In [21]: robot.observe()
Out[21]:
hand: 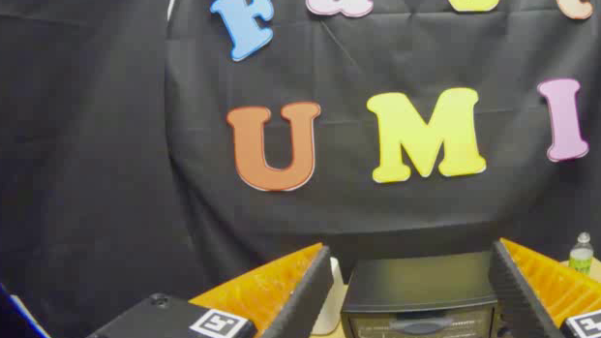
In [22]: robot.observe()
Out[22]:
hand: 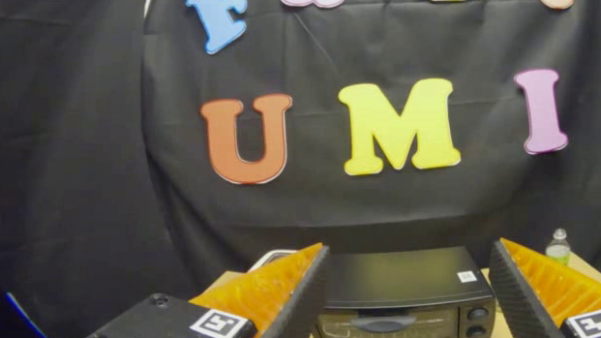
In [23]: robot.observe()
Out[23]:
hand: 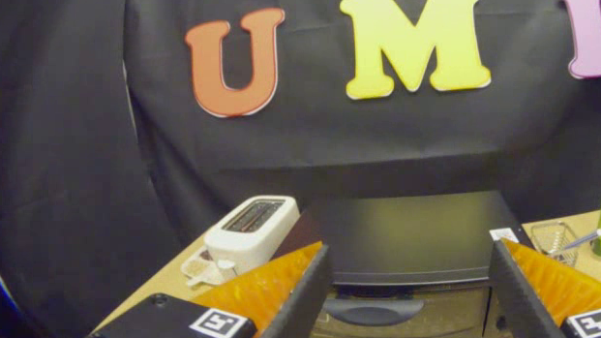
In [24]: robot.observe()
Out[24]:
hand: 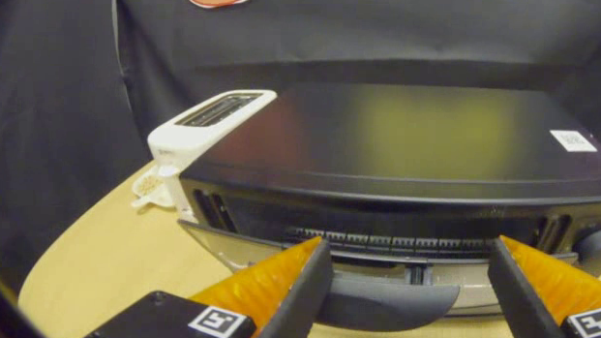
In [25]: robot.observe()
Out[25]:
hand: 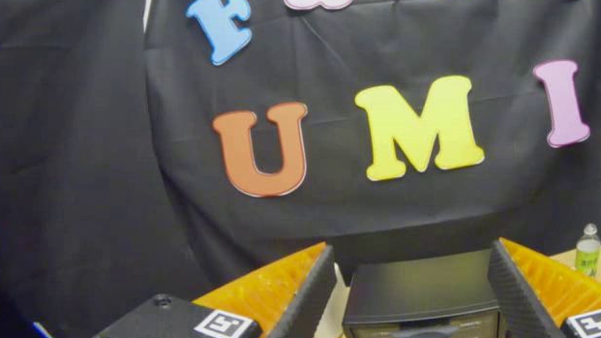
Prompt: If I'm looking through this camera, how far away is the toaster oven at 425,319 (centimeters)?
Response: 42.3 cm.

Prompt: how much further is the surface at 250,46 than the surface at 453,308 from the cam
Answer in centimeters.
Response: 49.8 cm.

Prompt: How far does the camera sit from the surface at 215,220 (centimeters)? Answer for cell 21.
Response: 104.5 cm.

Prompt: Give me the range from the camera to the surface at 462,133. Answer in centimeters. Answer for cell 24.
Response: 20.6 cm.

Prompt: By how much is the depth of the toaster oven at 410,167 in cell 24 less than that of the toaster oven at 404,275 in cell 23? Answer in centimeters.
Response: 11.9 cm.

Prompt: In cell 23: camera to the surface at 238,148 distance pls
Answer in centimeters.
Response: 80.8 cm.

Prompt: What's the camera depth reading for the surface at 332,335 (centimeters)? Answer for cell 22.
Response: 50.4 cm.

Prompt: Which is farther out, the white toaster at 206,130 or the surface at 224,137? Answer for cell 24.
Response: The white toaster at 206,130.

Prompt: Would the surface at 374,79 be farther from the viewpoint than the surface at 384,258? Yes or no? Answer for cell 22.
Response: Yes.

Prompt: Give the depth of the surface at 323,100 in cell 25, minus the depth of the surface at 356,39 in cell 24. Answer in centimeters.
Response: 36.4 cm.

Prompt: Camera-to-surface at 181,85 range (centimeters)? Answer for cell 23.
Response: 82.7 cm.

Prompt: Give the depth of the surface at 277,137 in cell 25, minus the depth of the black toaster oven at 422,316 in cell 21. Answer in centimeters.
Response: 47.7 cm.

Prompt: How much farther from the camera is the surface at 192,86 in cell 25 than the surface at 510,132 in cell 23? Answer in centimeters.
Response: 40.3 cm.

